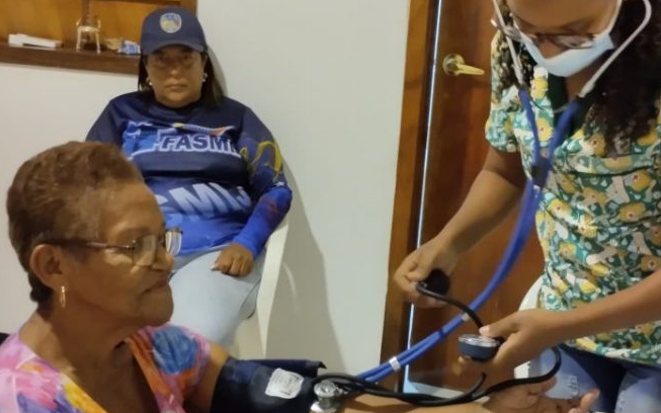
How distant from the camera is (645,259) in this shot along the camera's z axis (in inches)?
46.9

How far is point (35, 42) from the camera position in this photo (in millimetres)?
2889

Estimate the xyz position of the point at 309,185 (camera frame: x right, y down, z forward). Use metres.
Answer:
(-0.06, -0.06, 2.69)

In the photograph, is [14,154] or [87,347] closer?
[87,347]

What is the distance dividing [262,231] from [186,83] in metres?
0.49

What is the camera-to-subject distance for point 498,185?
56.5 inches

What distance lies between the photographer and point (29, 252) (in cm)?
108

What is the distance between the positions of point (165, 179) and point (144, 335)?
52.4 inches

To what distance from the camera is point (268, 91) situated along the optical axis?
2660 millimetres

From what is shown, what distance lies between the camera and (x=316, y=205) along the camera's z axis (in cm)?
270

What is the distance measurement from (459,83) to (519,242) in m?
1.54

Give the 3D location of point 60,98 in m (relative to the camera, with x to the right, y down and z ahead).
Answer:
(-0.83, -0.33, 2.79)

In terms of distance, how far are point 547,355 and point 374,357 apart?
1.49 m

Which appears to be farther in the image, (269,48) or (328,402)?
(269,48)

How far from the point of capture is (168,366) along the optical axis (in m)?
1.25

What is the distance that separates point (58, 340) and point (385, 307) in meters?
1.71

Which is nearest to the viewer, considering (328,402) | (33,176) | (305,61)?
(33,176)

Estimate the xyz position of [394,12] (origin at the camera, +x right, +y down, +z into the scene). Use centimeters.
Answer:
(18, -55, 251)

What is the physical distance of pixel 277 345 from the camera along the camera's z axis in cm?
282

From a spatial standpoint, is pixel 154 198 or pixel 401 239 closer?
pixel 154 198

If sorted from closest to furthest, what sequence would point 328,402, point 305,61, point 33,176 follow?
point 33,176, point 328,402, point 305,61

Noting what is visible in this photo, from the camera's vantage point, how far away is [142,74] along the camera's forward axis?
264 centimetres

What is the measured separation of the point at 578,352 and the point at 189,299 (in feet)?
4.10
